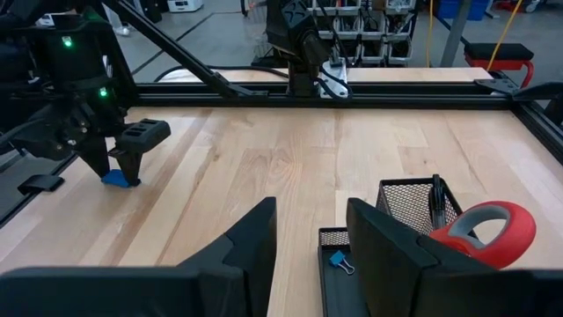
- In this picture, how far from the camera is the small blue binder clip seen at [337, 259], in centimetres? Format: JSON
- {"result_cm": 29.3}
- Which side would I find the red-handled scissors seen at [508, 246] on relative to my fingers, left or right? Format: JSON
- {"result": "right"}
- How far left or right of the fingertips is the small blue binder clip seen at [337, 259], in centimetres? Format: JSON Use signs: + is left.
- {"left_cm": -4.5}
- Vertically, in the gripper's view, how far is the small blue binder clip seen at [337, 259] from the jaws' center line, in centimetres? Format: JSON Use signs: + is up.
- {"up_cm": -14.3}
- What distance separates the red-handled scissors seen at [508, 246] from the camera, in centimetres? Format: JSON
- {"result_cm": 11.9}
